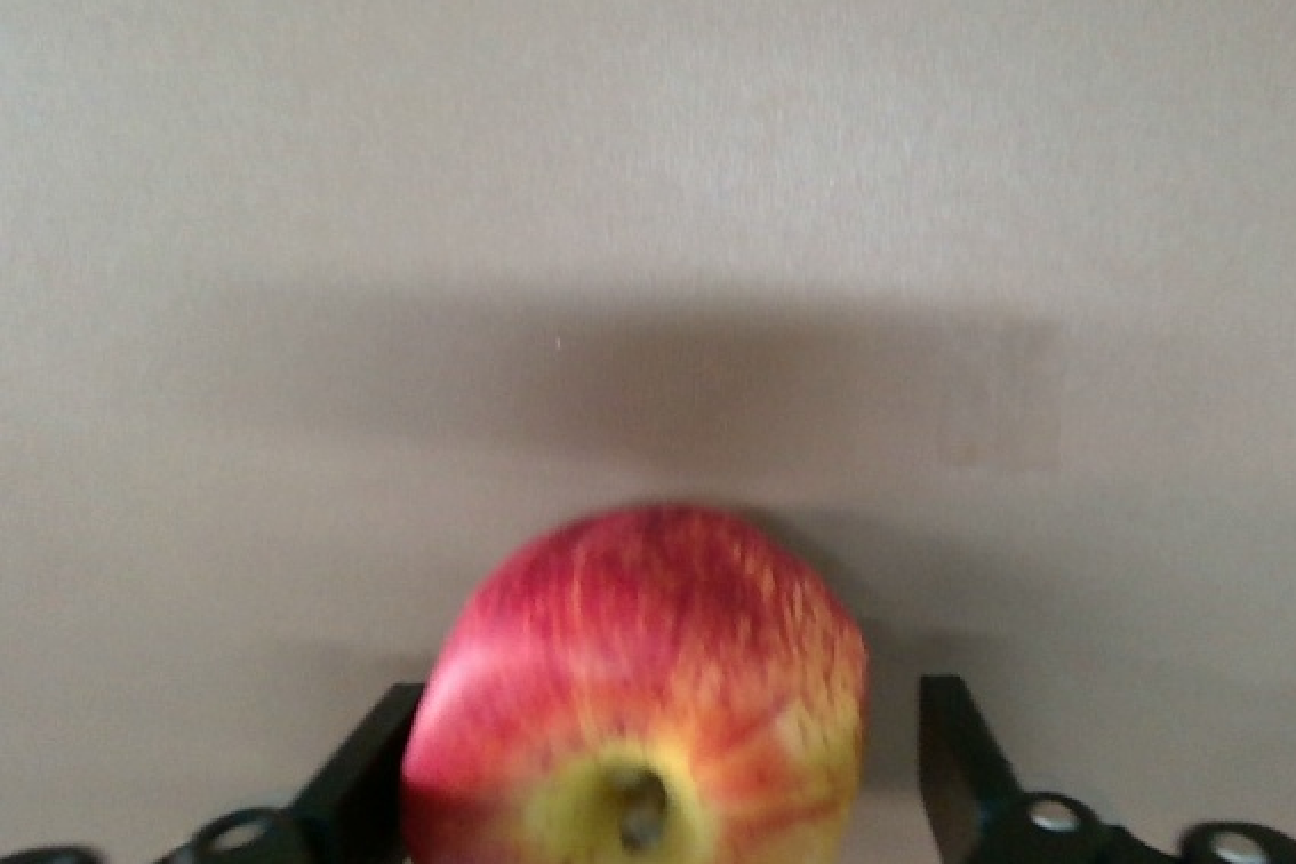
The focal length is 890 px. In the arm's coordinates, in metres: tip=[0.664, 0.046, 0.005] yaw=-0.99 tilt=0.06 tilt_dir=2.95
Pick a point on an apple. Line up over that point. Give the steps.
Apple: pixel (636, 739)
Going straight down, the gripper lands at: (682, 706)
Error right in the image ≈ 0.000 m
Error up in the image ≈ 0.022 m (measured in the arm's xy plane; from this camera angle, the point appears below the landing spot)
Image right, in the arm's axes = (cos(yaw), sin(yaw)) = (cos(-0.99), sin(-0.99)) = (0.549, -0.836)
Image up, in the arm's axes = (-sin(yaw), cos(yaw)) = (0.836, 0.549)
Move = error right × image right + error up × image up = 0.000 × (0.549, -0.836) + 0.022 × (0.836, 0.549) = (0.018, 0.012) m
Target = tip + move = (0.664, 0.046) + (0.018, 0.012) = (0.682, 0.058) m
Length of the move = √(0.018² + 0.012²) = 0.022 m
Lined up before the move (within 0.02 m)? 0.022 ≥ 0.02, so no
